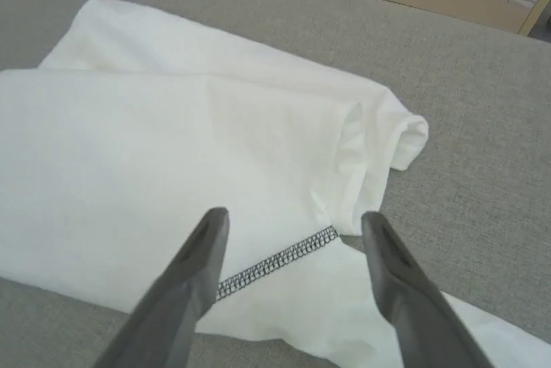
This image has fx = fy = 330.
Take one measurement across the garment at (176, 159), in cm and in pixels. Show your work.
Actual size: about 18.5 cm
Edges: (124, 310), (221, 31)
Size in pixels = sqrt((221 - 124)^2 + (310 - 31)^2) = 295 px
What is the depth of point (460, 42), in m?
0.248
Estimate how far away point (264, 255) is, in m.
0.166
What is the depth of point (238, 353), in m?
0.164
